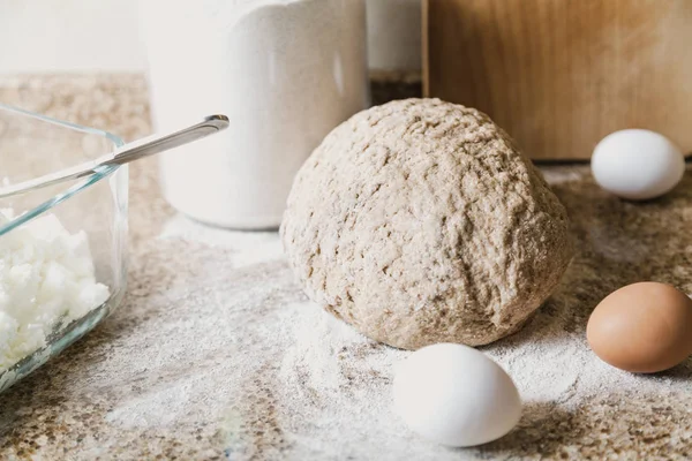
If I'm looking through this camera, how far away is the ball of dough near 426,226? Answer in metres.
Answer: 0.603
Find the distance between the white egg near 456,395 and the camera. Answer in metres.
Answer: 0.538
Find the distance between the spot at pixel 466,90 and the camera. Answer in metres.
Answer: 0.816
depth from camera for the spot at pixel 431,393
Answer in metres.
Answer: 0.542
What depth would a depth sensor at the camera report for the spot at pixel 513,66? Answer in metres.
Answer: 0.805
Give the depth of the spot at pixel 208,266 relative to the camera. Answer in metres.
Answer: 0.728
